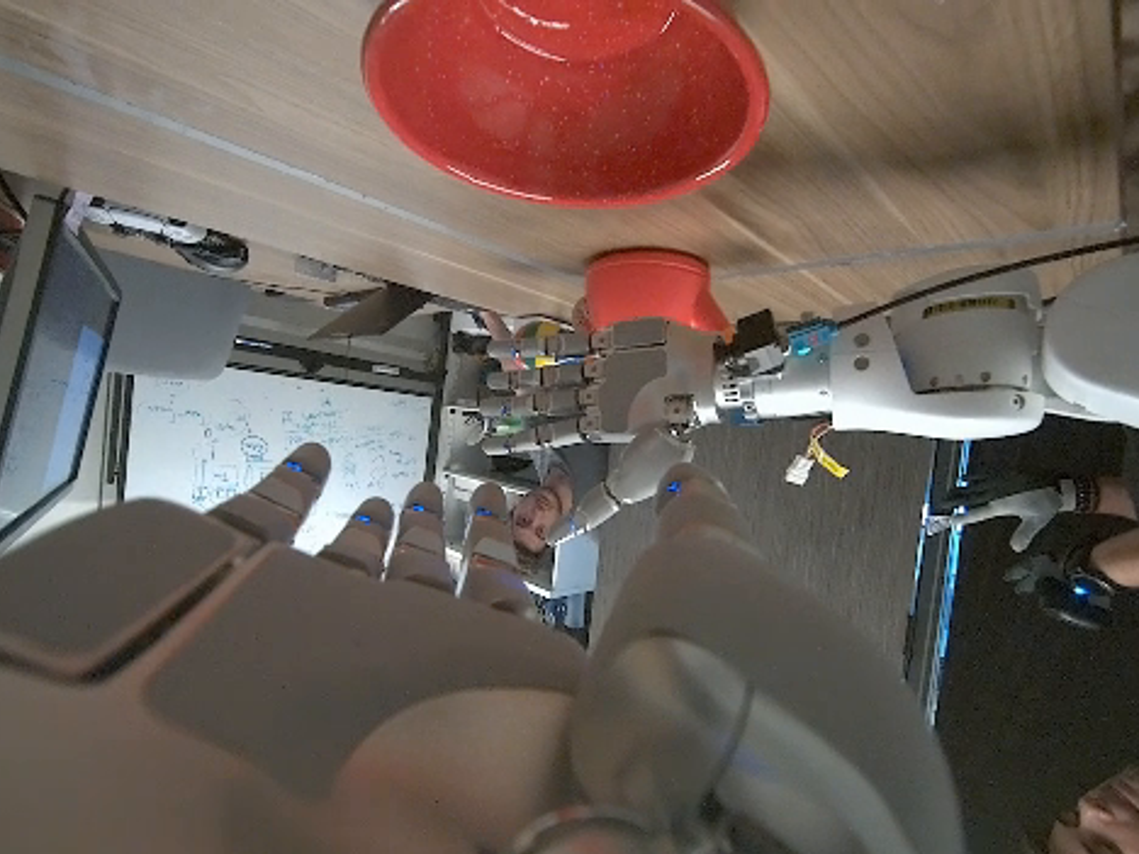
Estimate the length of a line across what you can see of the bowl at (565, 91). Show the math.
Physical size ≈ 16.0 cm
Edge pixels: (371, 104), (767, 104)
Apparent size = 767 - 371 = 396 px
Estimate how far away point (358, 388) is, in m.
2.342
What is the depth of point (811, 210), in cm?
41.0
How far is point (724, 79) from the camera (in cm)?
21.3
